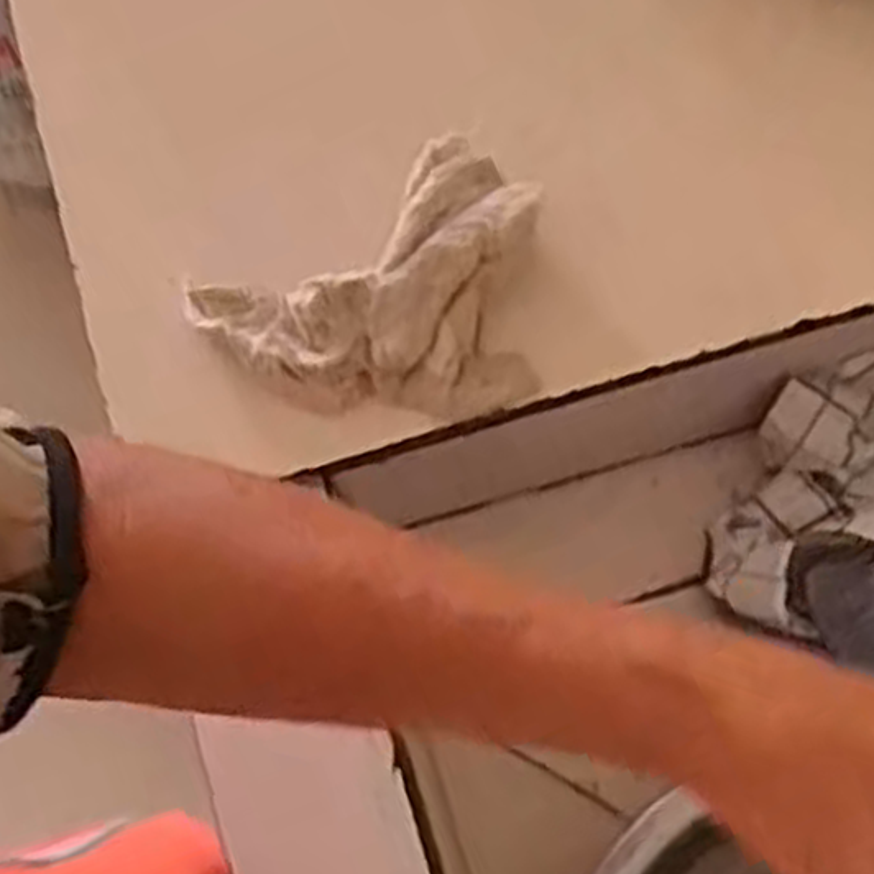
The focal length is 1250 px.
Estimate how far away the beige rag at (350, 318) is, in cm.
65.0
